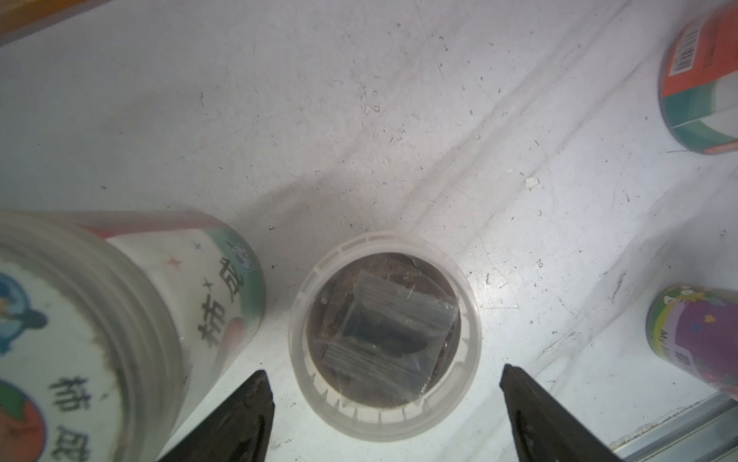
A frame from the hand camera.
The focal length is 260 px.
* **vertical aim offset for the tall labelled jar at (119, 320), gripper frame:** 4.4 cm up
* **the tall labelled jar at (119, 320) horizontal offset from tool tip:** 6.1 cm left
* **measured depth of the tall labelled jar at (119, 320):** 6.0 cm
